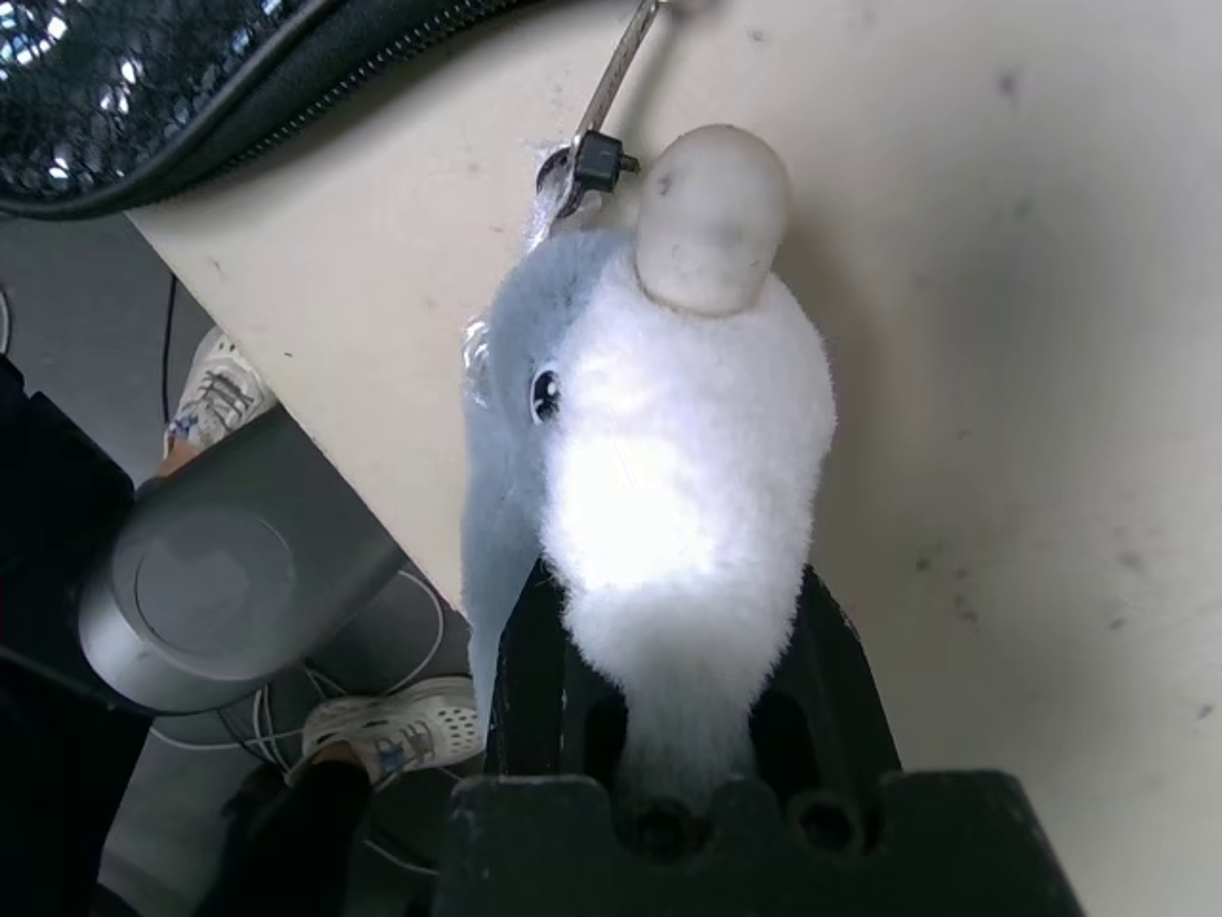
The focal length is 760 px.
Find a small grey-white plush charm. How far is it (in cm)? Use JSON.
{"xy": [652, 419], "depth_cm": 7.6}
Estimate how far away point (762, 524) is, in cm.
7.7
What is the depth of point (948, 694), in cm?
14.1
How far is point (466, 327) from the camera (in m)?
0.13
